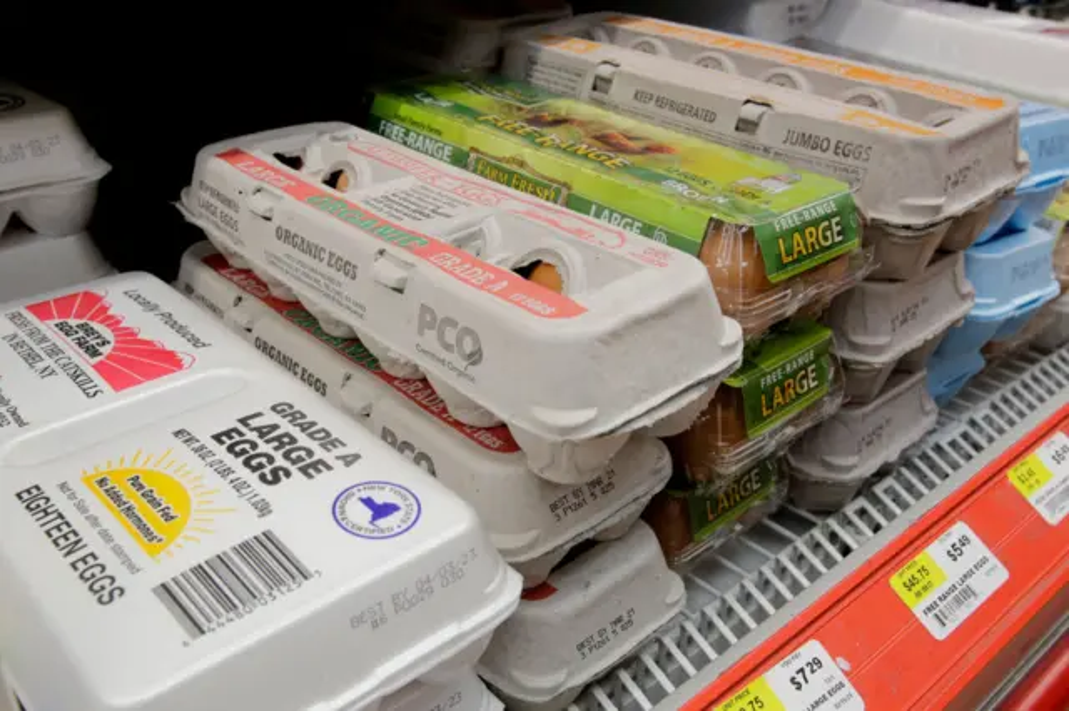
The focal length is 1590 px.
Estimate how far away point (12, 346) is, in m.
0.75
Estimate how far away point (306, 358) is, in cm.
80.3
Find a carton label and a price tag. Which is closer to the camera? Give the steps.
Carton label: pixel (408, 242), depth ≈ 74.5 cm
Price tag: pixel (949, 579), depth ≈ 87.6 cm
Compare the depths: 74.5 < 87.6
Closer: carton label
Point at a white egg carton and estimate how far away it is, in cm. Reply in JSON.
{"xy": [468, 289], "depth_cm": 70.6}
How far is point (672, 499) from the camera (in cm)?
86.1
